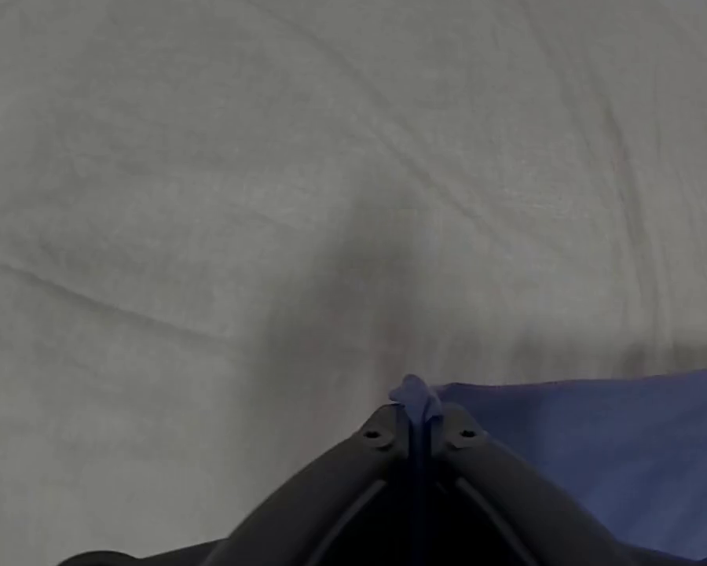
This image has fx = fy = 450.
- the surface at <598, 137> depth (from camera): 299mm
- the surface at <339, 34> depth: 354mm
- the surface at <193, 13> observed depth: 376mm
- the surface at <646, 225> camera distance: 259mm
